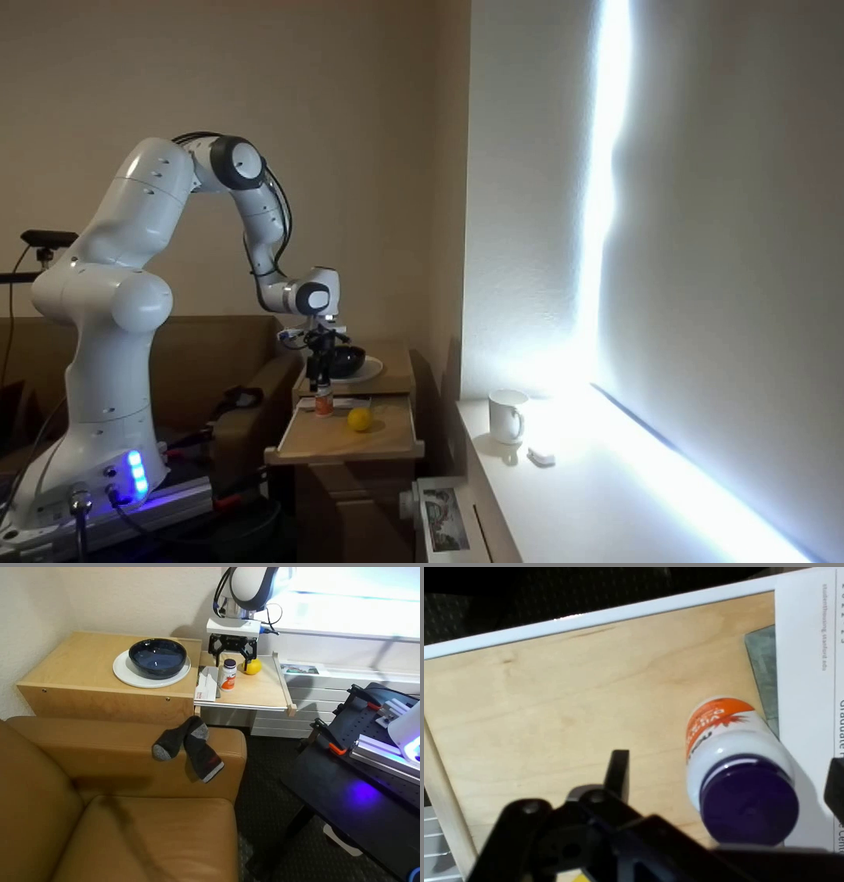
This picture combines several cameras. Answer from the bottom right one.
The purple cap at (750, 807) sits 15.1 centimetres from the camera.
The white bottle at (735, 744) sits 16.7 centimetres from the camera.
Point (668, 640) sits 23.7 centimetres from the camera.
